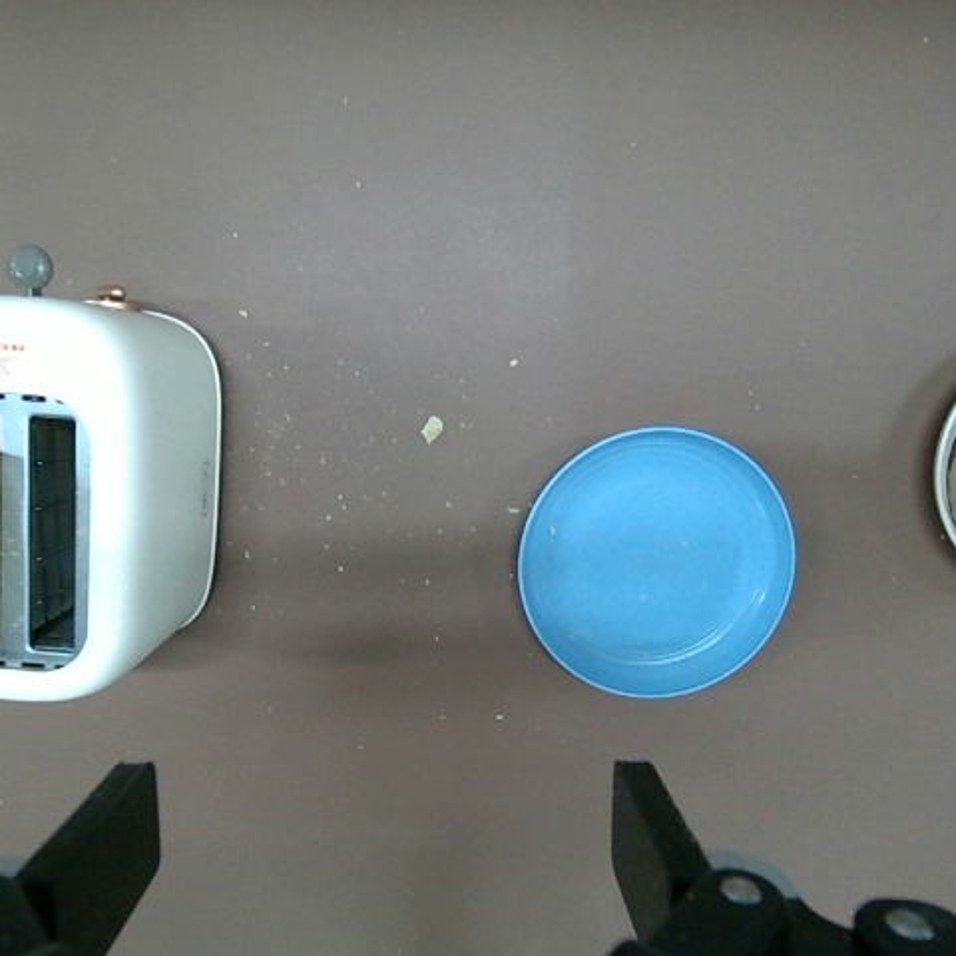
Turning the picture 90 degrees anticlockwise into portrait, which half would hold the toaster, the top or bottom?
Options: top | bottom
bottom
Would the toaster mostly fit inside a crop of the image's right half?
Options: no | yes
no
